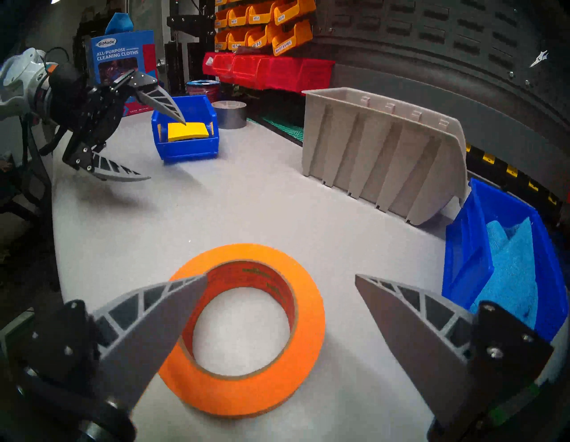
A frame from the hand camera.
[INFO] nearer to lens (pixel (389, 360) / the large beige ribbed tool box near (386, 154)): pixel (389, 360)
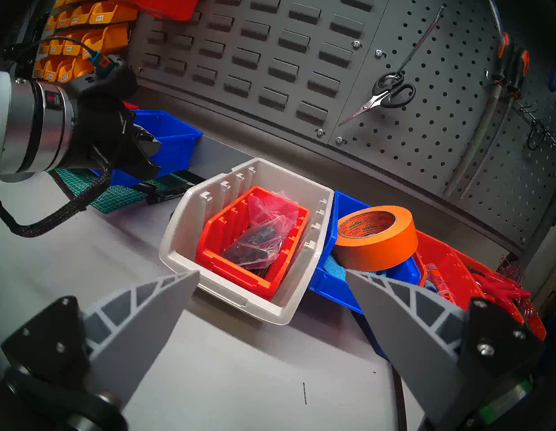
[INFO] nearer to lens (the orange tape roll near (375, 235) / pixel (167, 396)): pixel (167, 396)
